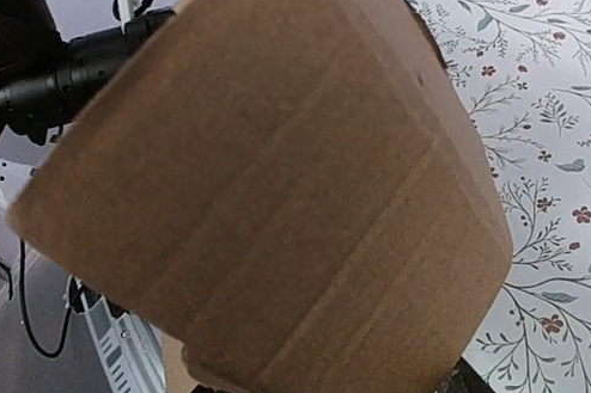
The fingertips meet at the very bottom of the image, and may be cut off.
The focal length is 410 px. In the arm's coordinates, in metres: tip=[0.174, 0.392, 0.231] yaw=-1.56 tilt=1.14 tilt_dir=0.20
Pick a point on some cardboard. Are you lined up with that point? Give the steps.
Cardboard: pixel (314, 274)
Spot straight below the gripper: (337, 373)
Error right in the image ≈ 0.014 m, ignoring height (the point only appears left of the landing spot because of the viewpoint)
Error up in the image ≈ 0.009 m
Image right, in the arm's axes = (cos(yaw), sin(yaw)) = (cos(-1.56), sin(-1.56)) = (0.011, -1.000)
Image up, in the arm's axes = (-sin(yaw), cos(yaw)) = (1.000, 0.011)
Move = error right × image right + error up × image up = 0.014 × (0.011, -1.000) + 0.009 × (1.000, 0.011) = (0.009, -0.014) m
Goal = tip + move = (0.174, 0.392) + (0.009, -0.014) = (0.183, 0.378) m
Distance to move = √(0.009² + (-0.014)²) = 0.017 m
Lined up (within 0.02 m)? 0.017 < 0.02, so yes
